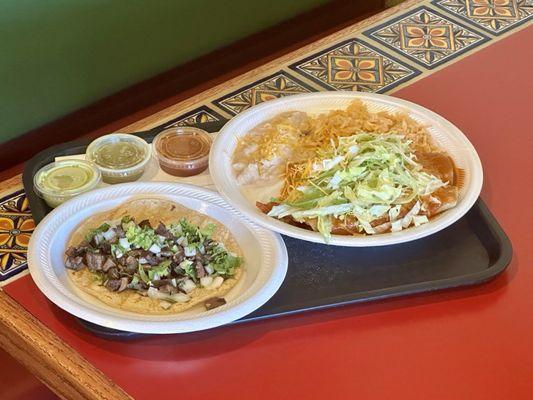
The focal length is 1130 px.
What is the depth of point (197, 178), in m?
1.098
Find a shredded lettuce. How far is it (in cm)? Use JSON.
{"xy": [360, 184], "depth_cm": 104.8}
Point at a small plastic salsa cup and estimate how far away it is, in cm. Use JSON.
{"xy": [65, 180], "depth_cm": 106.6}
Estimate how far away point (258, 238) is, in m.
1.013
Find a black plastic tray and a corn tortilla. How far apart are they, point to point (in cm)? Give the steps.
Black plastic tray: pixel (347, 263), depth ≈ 101.5 cm
Corn tortilla: pixel (153, 216), depth ≈ 102.9 cm
Gap across the image ≈ 18.1 cm
Depth gap = 102.9 - 101.5 = 1.4 cm
Distance = √(gap across the image² + depth gap²) = √(18.1² + 1.4²) = 18.2 cm
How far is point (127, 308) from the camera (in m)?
0.950
